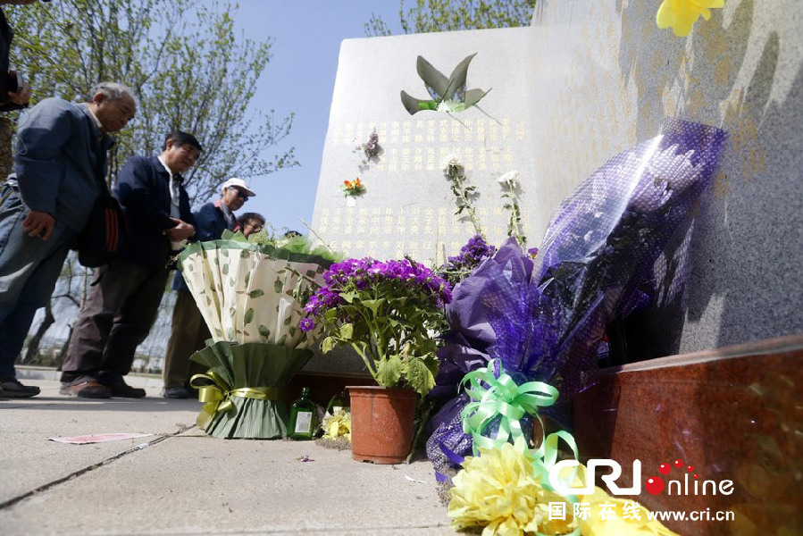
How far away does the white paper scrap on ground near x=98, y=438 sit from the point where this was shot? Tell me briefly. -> Somewhere near 1.32 metres.
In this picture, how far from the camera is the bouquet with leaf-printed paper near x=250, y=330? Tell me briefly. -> I'd say 1.56 metres.
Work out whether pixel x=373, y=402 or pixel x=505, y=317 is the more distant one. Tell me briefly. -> The more distant is pixel x=373, y=402.
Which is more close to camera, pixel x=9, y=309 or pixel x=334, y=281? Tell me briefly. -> Pixel x=334, y=281, I think.
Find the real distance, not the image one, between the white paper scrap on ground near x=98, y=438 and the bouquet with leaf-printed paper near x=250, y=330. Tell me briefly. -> approx 0.43 metres
